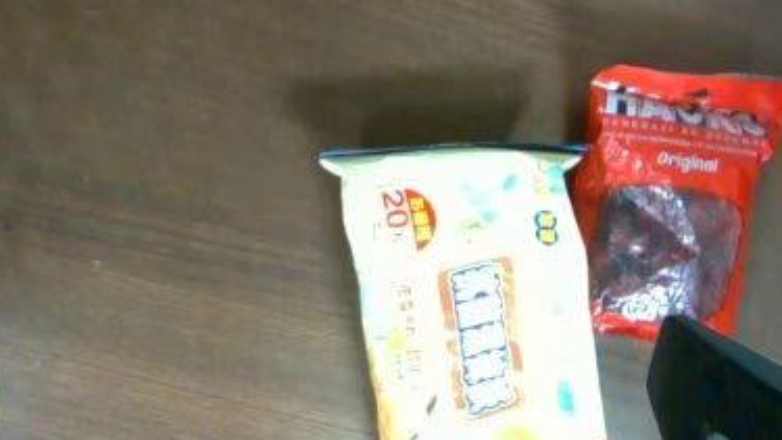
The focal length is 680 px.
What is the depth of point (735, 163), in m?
0.359
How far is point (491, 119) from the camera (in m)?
0.384
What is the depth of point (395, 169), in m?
0.341
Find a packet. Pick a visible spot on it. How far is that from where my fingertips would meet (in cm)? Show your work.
Where the fingertips would meet: pixel (318, 360), depth ≈ 9.5 cm
Packet: pixel (455, 209), depth ≈ 34.2 cm
Ahead = object depth - fingertip depth = 34.2 - 9.5 = 24.7 cm
Right of the fingertips ≈ 6.7 cm
Down from the fingertips ≈ 1.1 cm
Total distance = √(ahead² + right² + down²) = √(24.7² + 6.7² + 1.1²) = 25.6 cm
